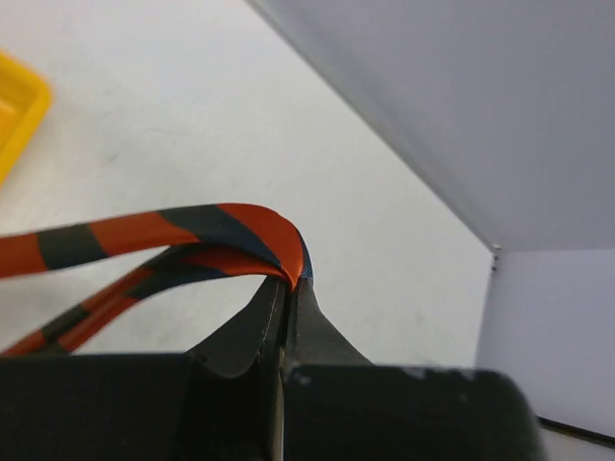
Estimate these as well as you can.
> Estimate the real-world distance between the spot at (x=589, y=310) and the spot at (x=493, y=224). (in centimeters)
25.7
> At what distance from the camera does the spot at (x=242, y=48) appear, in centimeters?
50.6
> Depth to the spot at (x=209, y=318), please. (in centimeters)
45.6
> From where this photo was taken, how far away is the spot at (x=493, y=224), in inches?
36.1
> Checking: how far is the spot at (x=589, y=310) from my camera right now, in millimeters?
814
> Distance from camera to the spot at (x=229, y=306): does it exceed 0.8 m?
nope
